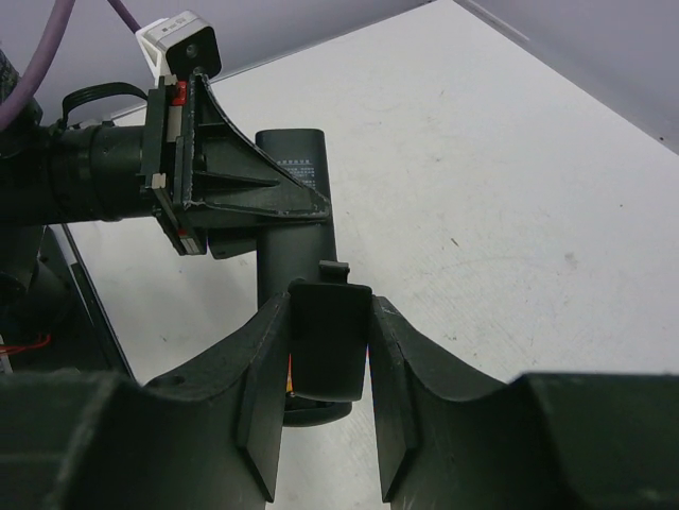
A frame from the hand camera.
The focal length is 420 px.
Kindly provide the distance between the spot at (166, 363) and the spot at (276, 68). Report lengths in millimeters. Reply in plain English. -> Measured point to point, the spot at (166, 363) and the spot at (276, 68) are 456 millimeters apart.
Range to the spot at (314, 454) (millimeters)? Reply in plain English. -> The camera's distance to the spot at (314, 454) comes out to 345 millimeters.
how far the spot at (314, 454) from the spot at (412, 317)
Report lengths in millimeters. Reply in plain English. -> The Euclidean distance from the spot at (314, 454) to the spot at (412, 317) measures 156 millimeters.
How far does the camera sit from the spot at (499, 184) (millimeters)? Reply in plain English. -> In camera coordinates, the spot at (499, 184) has a depth of 514 millimeters.
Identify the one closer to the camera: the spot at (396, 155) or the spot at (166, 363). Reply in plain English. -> Comparing how far the spot at (396, 155) and the spot at (166, 363) are from the camera, the nearer is the spot at (166, 363).
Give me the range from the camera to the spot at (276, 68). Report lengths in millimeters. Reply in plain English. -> The depth of the spot at (276, 68) is 626 millimeters.
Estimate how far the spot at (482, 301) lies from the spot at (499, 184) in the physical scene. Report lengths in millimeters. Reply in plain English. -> The direct distance between the spot at (499, 184) and the spot at (482, 301) works out to 168 millimeters.
